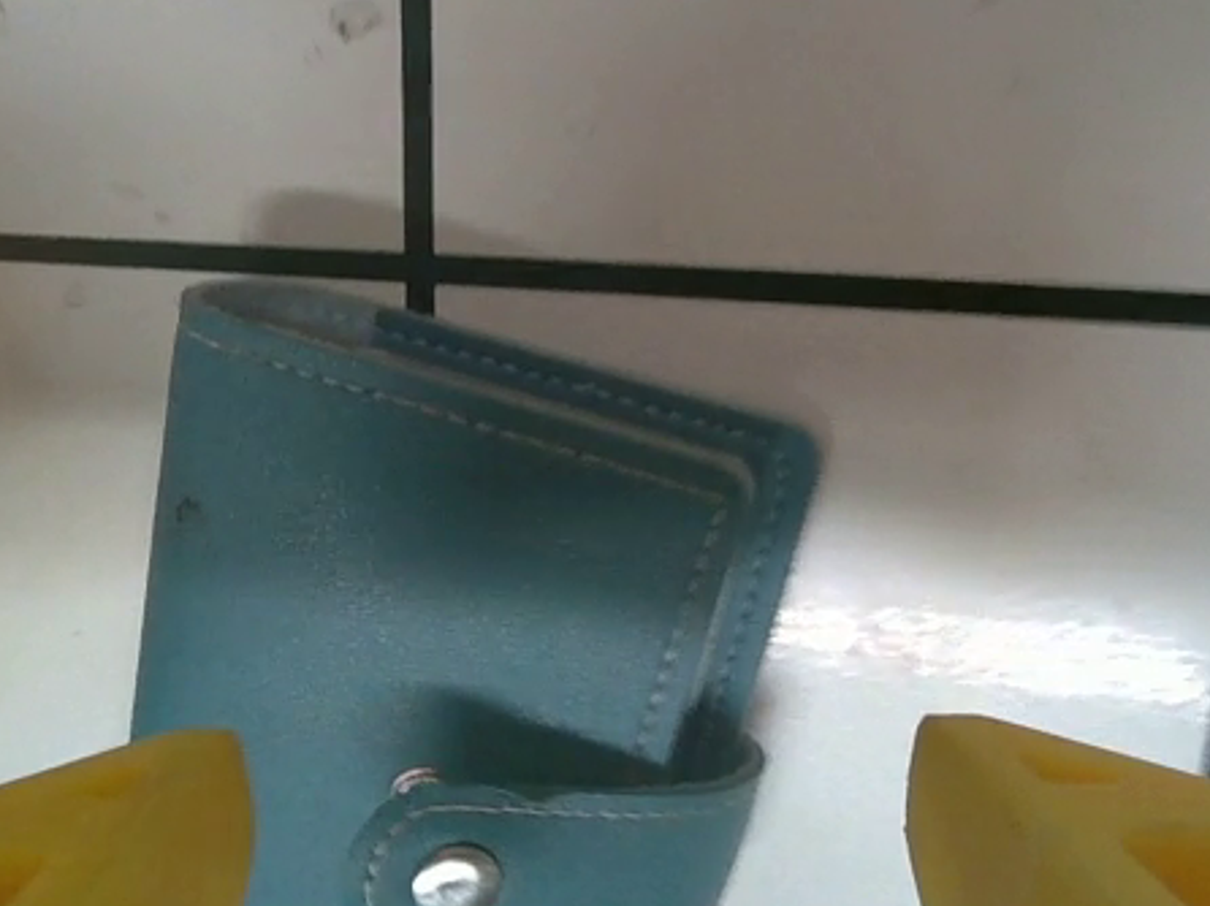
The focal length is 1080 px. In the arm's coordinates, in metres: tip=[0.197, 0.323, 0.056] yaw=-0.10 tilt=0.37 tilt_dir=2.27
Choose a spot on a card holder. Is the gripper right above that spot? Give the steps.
Card holder: pixel (465, 573)
Where the gripper would land: (643, 639)
Error right in the image ≈ -0.021 m
Error up in the image ≈ 0.007 m
Image right, in the arm's axes = (cos(yaw), sin(yaw)) = (cos(-0.10), sin(-0.10)) = (0.995, -0.100)
Image up, in the arm's axes = (-sin(yaw), cos(yaw)) = (0.100, 0.995)
Move = error right · image right + error up · image up = -0.021 · (0.995, -0.100) + 0.007 · (0.100, 0.995) = (-0.020, 0.009) m
New position = tip + move = (0.197, 0.323) + (-0.020, 0.009) = (0.177, 0.332) m
Length of the move = √((-0.020)² + 0.009²) = 0.022 m
Lined up (within 0.02 m)? 0.022 ≥ 0.02, so no
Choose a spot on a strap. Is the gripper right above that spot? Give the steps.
Strap: pixel (617, 866)
Where the gripper would land: (643, 639)
Error right in the image ≈ -0.003 m
Error up in the image ≈ -0.026 m
Image right, in the arm's axes = (cos(yaw), sin(yaw)) = (cos(-0.10), sin(-0.10)) = (0.995, -0.100)
Image up, in the arm's axes = (-sin(yaw), cos(yaw)) = (0.100, 0.995)
Move = error right · image right + error up · image up = -0.003 · (0.995, -0.100) + (-0.026) · (0.100, 0.995) = (-0.006, -0.026) m
New position = tip + move = (0.197, 0.323) + (-0.006, -0.026) = (0.191, 0.297) m
Length of the move = √((-0.006)² + (-0.026)²) = 0.027 m
Lined up (within 0.02 m)? 0.027 ≥ 0.02, so no
